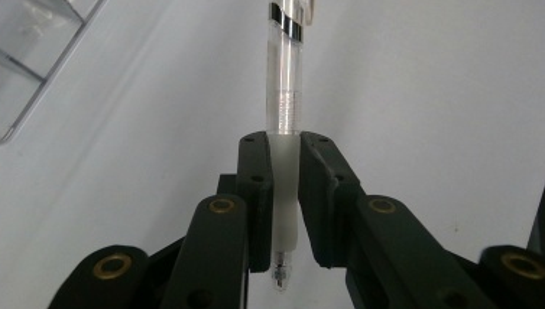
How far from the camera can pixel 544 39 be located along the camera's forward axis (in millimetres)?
203

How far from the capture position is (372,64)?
0.625ft

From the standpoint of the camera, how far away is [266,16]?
0.191 m

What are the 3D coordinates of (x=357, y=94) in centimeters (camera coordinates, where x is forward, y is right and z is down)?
(18.6, 5.0, -3.5)

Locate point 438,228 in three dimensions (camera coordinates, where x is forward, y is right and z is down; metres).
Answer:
(0.174, 0.091, 0.041)

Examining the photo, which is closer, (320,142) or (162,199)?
(320,142)

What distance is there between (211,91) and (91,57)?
0.073 meters

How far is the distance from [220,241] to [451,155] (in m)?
0.167

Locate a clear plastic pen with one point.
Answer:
[286,91]

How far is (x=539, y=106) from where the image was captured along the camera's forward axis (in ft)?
0.636

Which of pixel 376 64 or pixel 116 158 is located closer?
pixel 116 158

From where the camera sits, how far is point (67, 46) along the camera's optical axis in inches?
6.94

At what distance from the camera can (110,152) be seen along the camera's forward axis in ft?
0.551

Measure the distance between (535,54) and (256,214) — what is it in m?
0.222

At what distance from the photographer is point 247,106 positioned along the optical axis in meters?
0.179

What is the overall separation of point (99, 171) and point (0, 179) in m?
0.051

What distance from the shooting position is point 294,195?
0.103 meters

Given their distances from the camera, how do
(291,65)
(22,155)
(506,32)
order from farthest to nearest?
(506,32) > (22,155) > (291,65)
